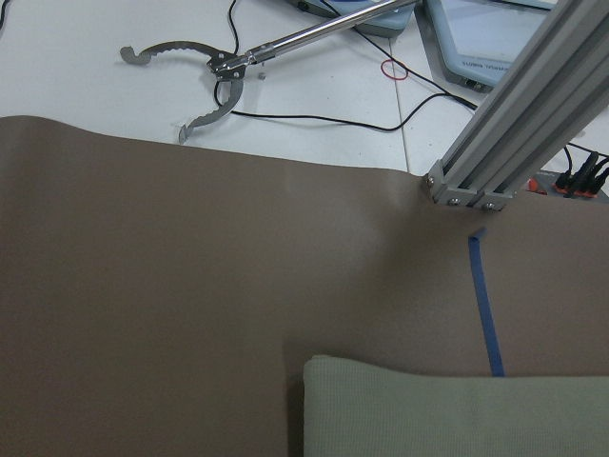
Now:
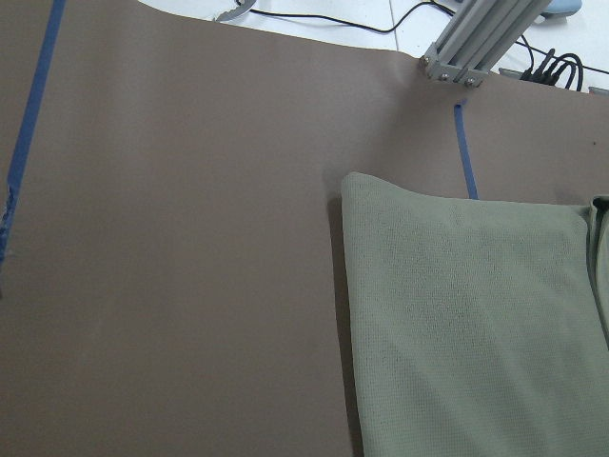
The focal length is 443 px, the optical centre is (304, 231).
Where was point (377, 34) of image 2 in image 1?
[380, 133]
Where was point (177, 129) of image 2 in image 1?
[85, 291]
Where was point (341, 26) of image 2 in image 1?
[337, 125]
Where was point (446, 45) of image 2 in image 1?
[455, 165]
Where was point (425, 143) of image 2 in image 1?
[429, 293]
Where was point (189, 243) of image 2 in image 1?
out of view
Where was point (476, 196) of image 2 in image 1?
[501, 372]
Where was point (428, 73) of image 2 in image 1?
[433, 197]
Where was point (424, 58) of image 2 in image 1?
[428, 178]
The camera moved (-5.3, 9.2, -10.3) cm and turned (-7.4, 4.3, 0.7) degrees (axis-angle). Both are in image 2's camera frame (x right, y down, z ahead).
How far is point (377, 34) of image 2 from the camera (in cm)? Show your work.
Match in image 1: (380, 133)
Lens distortion: small
With the camera's turn undone = (380, 133) rotated by (7.4, -4.3, -0.7) degrees = (347, 71)
Parallax in y = 71 − 34 = 37 px
Pixels from centre = 71 − 231 = -160 px
Depth = (focal length × move down − pixels from centre × move ahead) ÷ parallax = (443 × 9.2 − (-160) × (-10.3)) ÷ 37 = (4075.6 − 1648) ÷ 37 = 2427.6 ÷ 37 = 65.6 cm
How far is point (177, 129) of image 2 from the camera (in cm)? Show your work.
Match in image 1: (85, 291)
Lens distortion: small
With the camera's turn undone = (85, 291) rotated by (7.4, -4.3, -0.7) degrees = (45, 238)
Parallax in x = 45 − 177 = -132 px
Pixels from centre = 45 − 304 = -259 px
Depth = (focal length × move right − pixels from centre × move ahead) ÷ parallax = (443 × (-5.3) − (-259) × (-10.3)) ÷ (-132) = (-2347.9 − 2667.7) ÷ (-132) = -5015.6 ÷ (-132) = 38.0 cm
